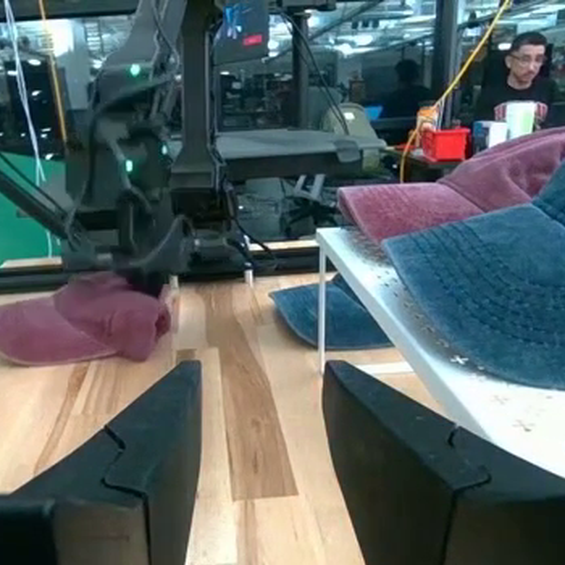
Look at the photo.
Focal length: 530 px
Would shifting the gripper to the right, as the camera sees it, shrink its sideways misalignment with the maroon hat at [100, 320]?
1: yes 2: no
2
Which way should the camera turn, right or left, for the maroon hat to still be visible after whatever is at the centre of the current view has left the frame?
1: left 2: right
1
